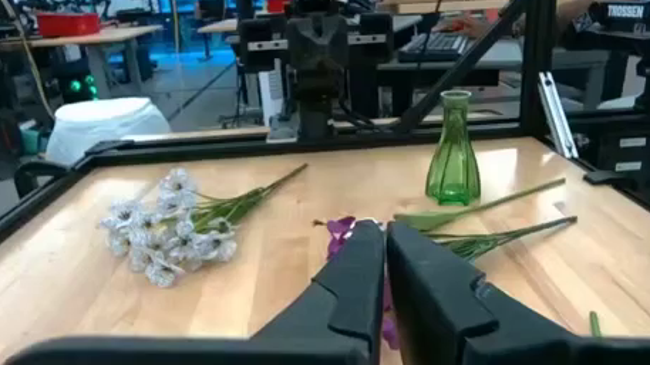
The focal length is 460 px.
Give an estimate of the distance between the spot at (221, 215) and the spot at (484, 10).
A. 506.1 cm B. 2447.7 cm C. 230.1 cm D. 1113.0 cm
C.
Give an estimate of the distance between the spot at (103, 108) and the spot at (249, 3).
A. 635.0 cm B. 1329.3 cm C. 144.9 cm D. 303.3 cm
C.
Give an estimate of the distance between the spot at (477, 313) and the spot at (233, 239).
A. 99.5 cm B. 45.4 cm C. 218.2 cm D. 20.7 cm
B.
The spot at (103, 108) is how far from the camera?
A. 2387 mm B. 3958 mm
A.
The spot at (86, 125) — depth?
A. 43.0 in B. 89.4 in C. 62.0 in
B.
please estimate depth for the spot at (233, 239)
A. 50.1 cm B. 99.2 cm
A.
